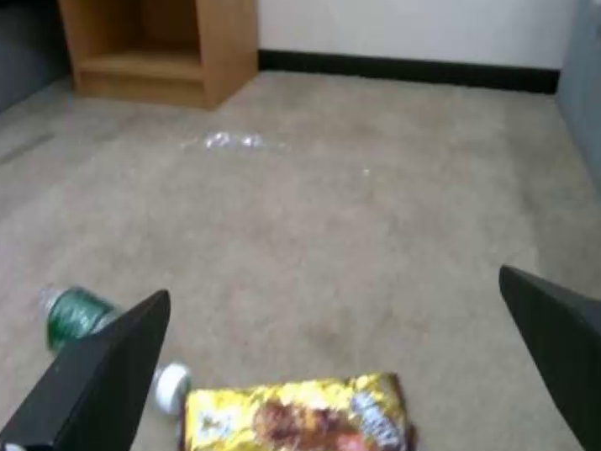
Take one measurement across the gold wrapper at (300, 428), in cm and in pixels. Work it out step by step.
Actual size ~ 19.6 cm
Edge pixels: (181, 439), (407, 419)
Size in pixels = sqrt((407 - 181)**2 + (439 - 419)**2) = 227 px
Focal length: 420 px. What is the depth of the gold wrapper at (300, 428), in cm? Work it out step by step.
Distance = focal length * actual size / size in pixels = 420 * 19.6 / 227 = 36.3 cm
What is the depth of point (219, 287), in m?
0.526
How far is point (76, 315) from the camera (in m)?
0.391
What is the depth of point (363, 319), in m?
0.484
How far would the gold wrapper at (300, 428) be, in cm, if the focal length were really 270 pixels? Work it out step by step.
Distance = focal length * actual size / size in pixels = 270 * 19.6 / 227 = 23.3 cm
